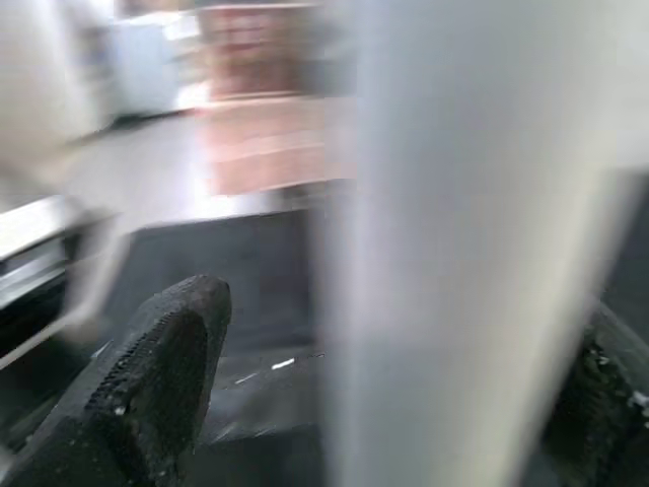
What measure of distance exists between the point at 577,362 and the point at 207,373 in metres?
0.07

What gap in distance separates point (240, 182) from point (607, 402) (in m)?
1.00

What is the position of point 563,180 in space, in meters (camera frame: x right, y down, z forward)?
(0.027, -0.007, 0.047)

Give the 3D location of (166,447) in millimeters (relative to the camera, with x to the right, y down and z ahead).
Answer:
(-25, 33, 65)

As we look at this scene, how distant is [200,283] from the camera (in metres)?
0.08

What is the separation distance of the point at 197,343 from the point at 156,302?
14 mm

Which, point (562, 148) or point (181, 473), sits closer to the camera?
point (562, 148)

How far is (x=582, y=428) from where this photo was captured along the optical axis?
0.214 ft

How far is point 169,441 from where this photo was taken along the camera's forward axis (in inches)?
2.60

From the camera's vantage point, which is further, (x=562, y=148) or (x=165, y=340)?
(x=165, y=340)

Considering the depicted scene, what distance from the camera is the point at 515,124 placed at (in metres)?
0.04

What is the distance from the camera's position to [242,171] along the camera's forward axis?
3.291 ft

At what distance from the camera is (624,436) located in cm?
6.0

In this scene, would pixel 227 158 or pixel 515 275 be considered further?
pixel 227 158

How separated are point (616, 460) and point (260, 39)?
0.99 meters

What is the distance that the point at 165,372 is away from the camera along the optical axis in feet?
0.23

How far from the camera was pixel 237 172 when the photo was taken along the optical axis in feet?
3.29

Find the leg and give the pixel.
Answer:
(456, 255)
